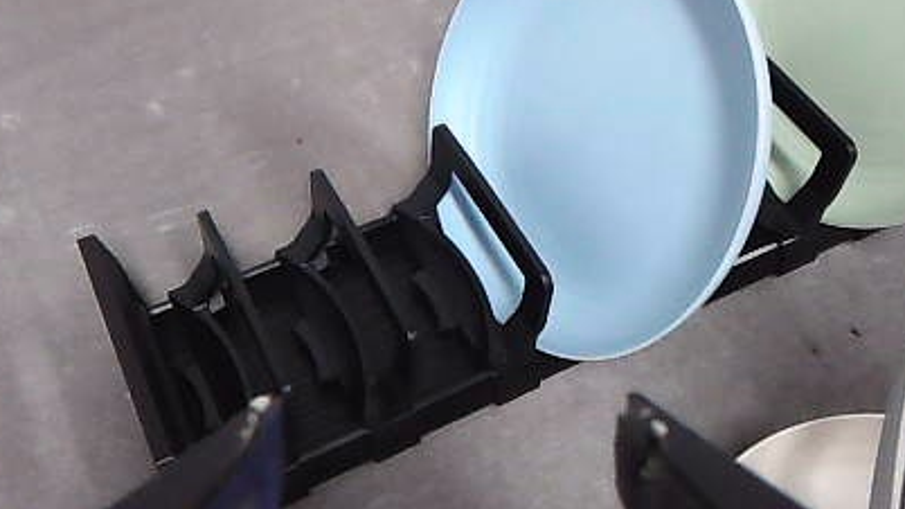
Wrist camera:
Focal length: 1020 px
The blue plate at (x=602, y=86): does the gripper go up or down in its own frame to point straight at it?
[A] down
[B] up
A

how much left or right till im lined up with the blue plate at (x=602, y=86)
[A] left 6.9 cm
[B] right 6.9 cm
B

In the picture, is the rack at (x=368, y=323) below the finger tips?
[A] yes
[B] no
B

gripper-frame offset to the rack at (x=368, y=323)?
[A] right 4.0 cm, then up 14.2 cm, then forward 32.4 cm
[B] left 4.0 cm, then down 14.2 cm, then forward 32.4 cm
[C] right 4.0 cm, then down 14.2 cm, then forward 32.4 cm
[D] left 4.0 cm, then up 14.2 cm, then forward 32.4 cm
B

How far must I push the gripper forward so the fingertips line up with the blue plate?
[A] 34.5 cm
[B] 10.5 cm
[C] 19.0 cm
A

